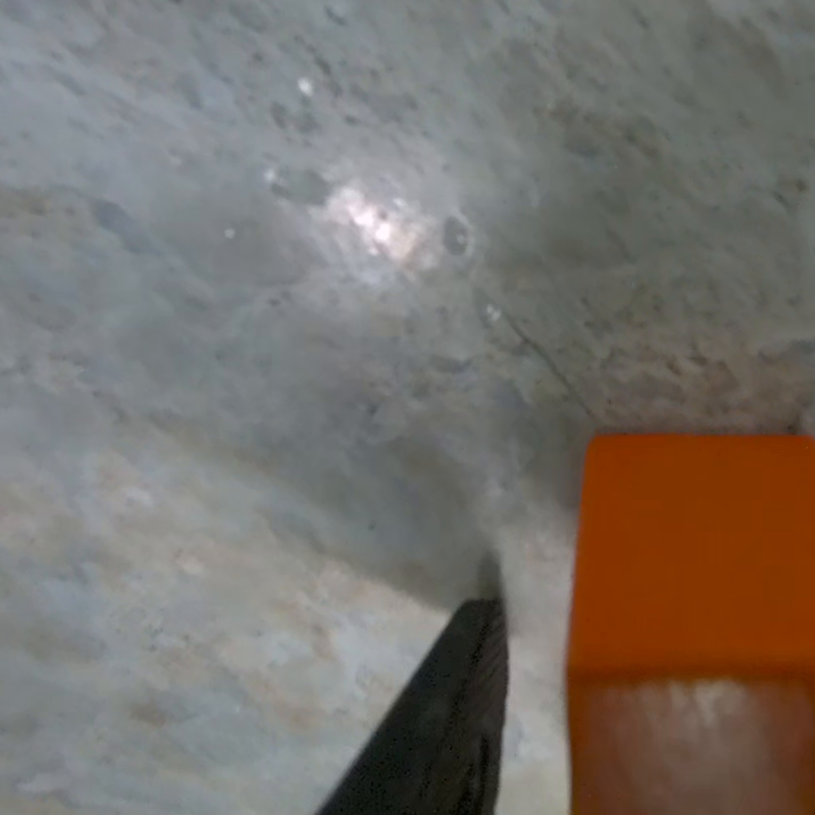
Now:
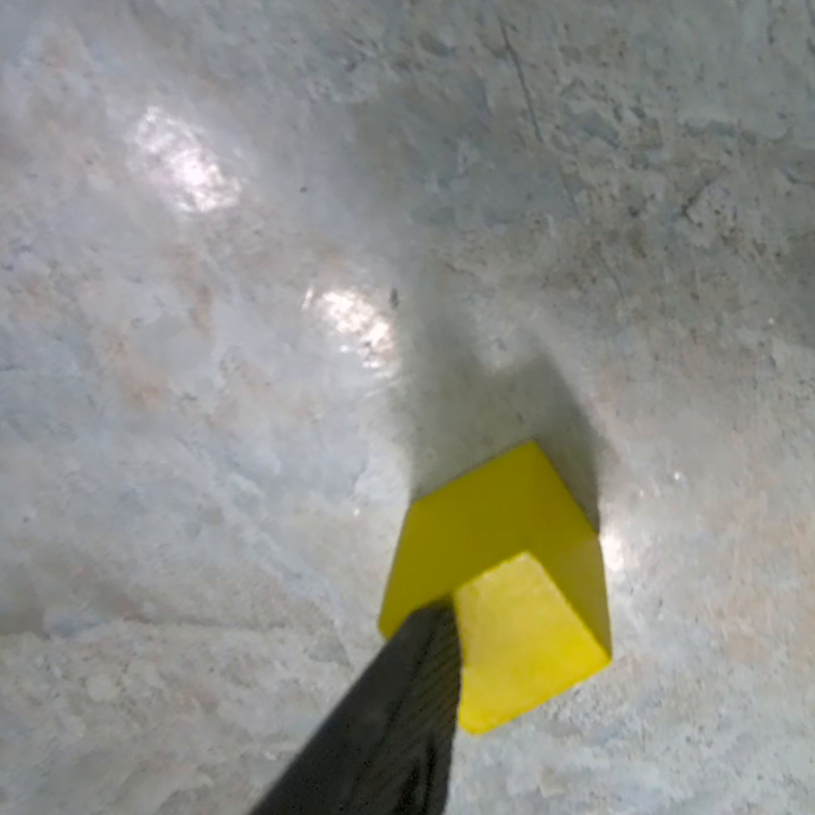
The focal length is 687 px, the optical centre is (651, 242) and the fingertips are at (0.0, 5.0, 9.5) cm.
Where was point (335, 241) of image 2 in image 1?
[418, 561]
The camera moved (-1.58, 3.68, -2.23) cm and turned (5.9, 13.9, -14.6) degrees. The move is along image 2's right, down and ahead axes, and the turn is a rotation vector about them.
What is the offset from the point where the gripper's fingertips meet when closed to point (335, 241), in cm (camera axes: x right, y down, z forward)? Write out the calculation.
Match in image 1: (418, 561)
Lens distortion: small
Without the rotation = (418, 561) rotated by (-5.9, -13.9, 14.6) degrees = (88, 597)
Shift in y = 597 − 241 = 356 px
Pixels from centre = 597 − 242 = 355 px
Depth = (focal length × move down − pixels from centre × move ahead) ÷ shift = (687 × 3.68 − 355 × (-2.23)) ÷ 356 = (2528.16 − (-791.65)) ÷ 356 = 3319.81 ÷ 356 = 9.3 cm
Right of the camera = (x − centre x) × depth ÷ focal length = (335 − 651) × 9.3 ÷ 687 = -4.3 cm
Down from the camera = (y − centre y) × depth ÷ focal length = (241 − 242) × 9.3 ÷ 687 = 0.0 cm
From the fingertips = (right, down, depth) − fingertips = (-4.3, 0.0, 9.3) − (0.0, 5.0, 9.5) = (-4.3, -5.0, -0.2) cm
Would closing now pinch that exact spot? no
